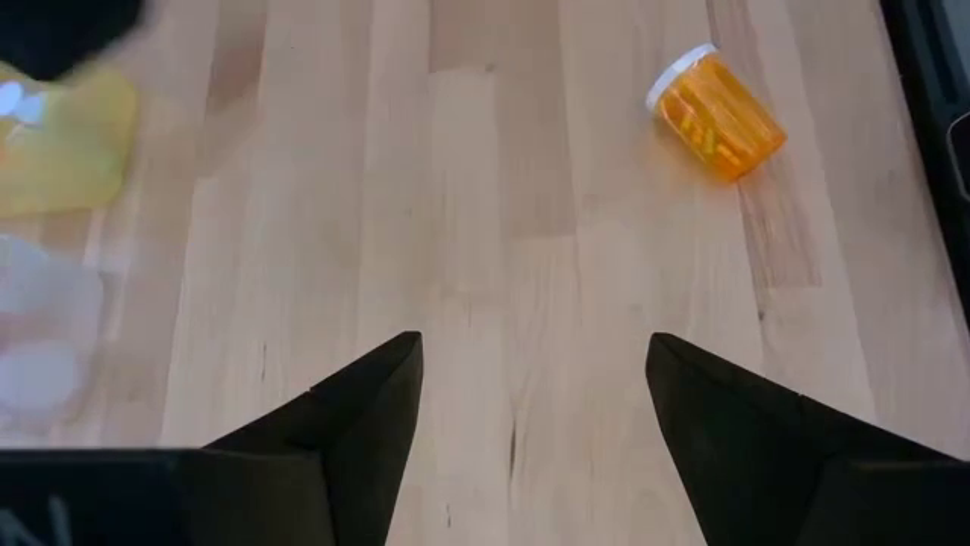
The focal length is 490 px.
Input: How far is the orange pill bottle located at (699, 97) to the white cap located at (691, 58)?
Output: The orange pill bottle located at (699, 97) and the white cap located at (691, 58) sit about 2.1 cm from each other.
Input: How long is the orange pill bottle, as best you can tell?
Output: Physically, the orange pill bottle is about 7.1 cm in length.
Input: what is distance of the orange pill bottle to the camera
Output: The z-distance from the camera to the orange pill bottle is 26.4 cm.
